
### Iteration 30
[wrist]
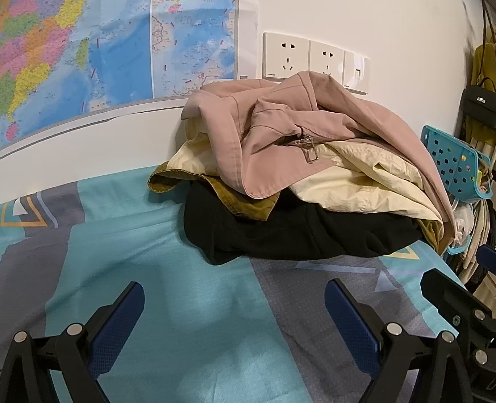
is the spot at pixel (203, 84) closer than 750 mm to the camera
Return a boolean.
true
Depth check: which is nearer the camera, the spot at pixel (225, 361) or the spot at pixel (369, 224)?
the spot at pixel (225, 361)
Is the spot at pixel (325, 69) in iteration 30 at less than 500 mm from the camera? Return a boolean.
true
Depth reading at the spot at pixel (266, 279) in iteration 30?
232 mm

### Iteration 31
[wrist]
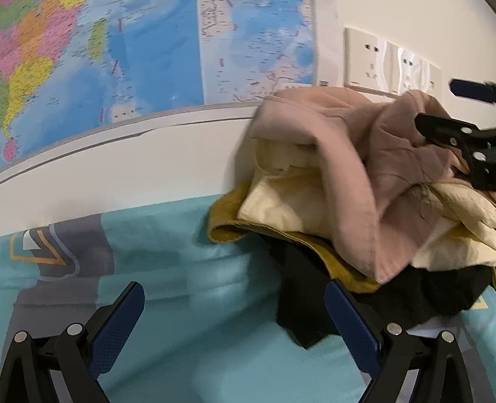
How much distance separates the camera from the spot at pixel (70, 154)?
198 mm
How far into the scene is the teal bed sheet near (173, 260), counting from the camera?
247 mm
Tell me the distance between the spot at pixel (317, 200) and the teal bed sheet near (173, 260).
175 mm

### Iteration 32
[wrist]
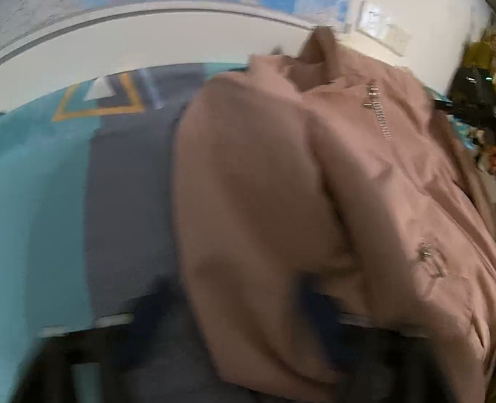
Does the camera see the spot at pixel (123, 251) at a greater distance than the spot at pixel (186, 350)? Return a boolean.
true
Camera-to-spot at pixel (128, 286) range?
117 mm
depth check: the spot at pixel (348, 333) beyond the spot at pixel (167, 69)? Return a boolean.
false

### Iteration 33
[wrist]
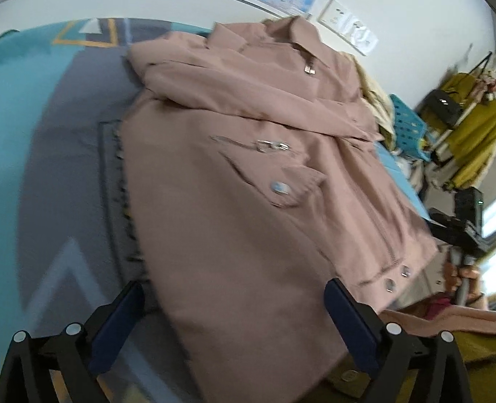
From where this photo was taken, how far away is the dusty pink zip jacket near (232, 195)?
155 mm
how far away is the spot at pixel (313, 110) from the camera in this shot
282 mm

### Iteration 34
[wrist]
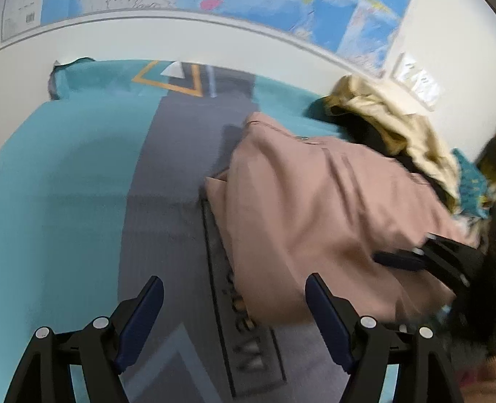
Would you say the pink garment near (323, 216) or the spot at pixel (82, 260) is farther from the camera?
the pink garment near (323, 216)

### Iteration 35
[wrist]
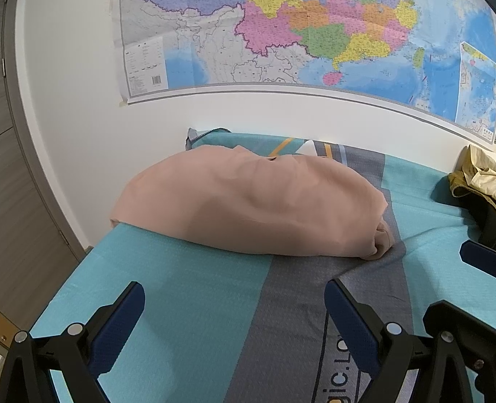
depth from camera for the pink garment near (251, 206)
262 mm
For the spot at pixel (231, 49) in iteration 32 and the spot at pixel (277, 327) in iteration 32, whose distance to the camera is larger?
the spot at pixel (231, 49) in iteration 32
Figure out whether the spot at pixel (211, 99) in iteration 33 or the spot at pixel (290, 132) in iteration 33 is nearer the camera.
the spot at pixel (211, 99) in iteration 33
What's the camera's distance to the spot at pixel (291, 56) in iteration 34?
400 mm
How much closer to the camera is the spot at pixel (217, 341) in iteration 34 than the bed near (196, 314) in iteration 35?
53 mm
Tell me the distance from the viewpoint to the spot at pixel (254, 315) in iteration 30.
196 mm
